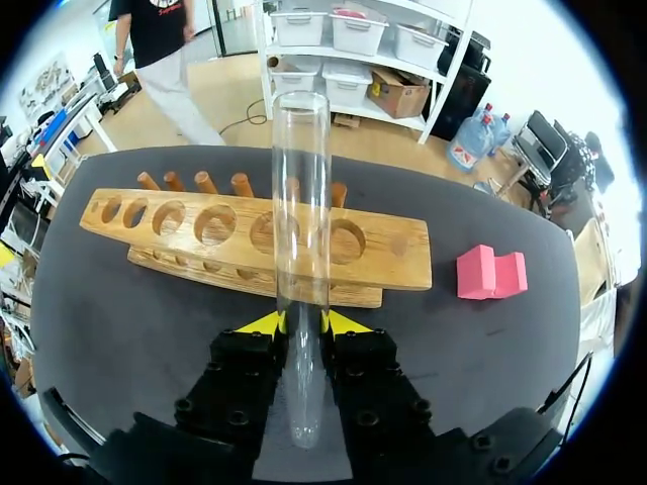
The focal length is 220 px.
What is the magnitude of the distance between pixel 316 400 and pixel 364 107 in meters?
1.52

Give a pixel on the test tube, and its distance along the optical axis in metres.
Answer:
[301,202], 0.083 metres

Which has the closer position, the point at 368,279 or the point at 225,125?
the point at 368,279

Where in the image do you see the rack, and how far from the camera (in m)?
[399,251], 0.091 m

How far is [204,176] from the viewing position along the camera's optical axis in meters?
0.12

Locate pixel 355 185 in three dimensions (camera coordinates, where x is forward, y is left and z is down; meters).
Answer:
(0.213, -0.046, -0.051)

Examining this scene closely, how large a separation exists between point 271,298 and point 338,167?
0.15m

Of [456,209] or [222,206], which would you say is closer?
[222,206]

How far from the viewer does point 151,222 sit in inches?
3.72

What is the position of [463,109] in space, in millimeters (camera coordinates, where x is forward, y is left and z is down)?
(1059, -1124, -922)

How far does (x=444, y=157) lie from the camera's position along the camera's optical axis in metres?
1.30

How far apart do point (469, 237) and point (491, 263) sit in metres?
0.06

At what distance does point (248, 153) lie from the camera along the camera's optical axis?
0.23 m

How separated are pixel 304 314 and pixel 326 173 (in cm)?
6.0

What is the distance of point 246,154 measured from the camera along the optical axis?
0.23 meters

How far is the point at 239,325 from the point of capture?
0.501ft

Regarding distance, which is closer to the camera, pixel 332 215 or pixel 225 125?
pixel 332 215

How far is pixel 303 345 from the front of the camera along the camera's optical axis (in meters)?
0.09

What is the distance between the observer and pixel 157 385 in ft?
0.39
